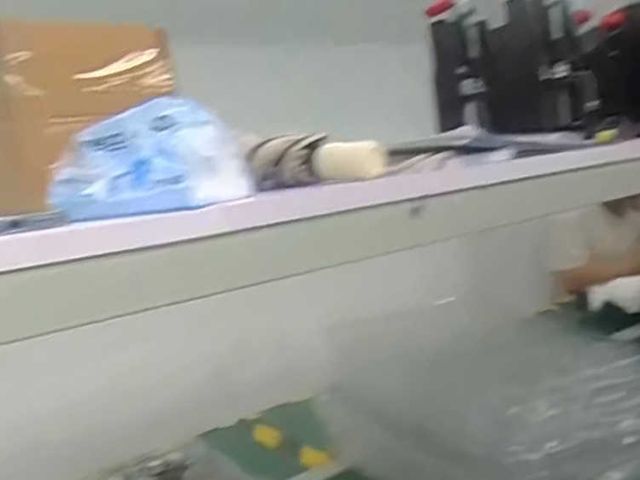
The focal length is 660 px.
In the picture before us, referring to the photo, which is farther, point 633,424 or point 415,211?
point 633,424

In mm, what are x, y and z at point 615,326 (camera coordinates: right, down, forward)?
(729, 214, 1620)

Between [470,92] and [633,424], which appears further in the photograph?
[470,92]

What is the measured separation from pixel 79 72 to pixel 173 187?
25.8cm

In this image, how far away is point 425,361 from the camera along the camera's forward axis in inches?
49.08

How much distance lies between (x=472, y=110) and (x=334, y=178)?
20.53 inches

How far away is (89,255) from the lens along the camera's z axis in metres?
0.482

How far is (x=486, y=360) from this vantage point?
1121mm

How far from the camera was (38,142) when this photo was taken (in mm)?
628

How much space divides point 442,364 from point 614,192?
0.552m

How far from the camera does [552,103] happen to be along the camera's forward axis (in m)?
0.878

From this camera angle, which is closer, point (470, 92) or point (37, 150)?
point (37, 150)

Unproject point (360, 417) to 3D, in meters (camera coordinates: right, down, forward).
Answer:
(0.057, 0.253, 0.938)

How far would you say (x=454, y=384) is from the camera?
1197 mm

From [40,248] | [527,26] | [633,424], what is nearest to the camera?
[40,248]

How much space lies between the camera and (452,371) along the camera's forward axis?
1.201 metres

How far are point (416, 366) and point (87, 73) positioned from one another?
85.0 cm

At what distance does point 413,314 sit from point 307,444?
12.16 inches

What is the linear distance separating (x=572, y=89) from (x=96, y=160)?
2.051 feet

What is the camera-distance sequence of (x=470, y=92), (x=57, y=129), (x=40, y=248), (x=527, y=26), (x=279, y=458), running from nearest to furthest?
(x=40, y=248) → (x=57, y=129) → (x=527, y=26) → (x=470, y=92) → (x=279, y=458)

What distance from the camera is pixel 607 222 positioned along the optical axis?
2.089m

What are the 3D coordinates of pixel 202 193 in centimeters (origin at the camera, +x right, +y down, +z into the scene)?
(-8.6, -3.4, 48.3)

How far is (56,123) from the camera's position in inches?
24.09
